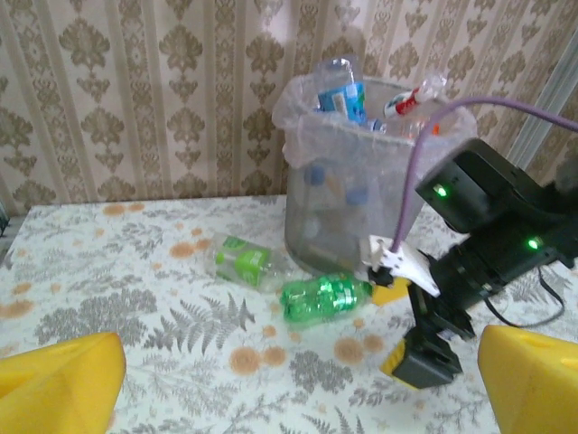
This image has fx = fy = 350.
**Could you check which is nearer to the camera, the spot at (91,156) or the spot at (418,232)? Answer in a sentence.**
Comparing the spot at (91,156) with the spot at (418,232), the nearer to the camera is the spot at (91,156).

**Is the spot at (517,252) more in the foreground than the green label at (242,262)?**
Yep

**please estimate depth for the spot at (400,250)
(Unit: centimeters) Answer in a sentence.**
The z-distance from the camera to the spot at (400,250) is 33.1 cm.

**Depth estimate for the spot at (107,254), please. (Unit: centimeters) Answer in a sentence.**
From the viewpoint of this photo, the spot at (107,254) is 59.2 cm away.

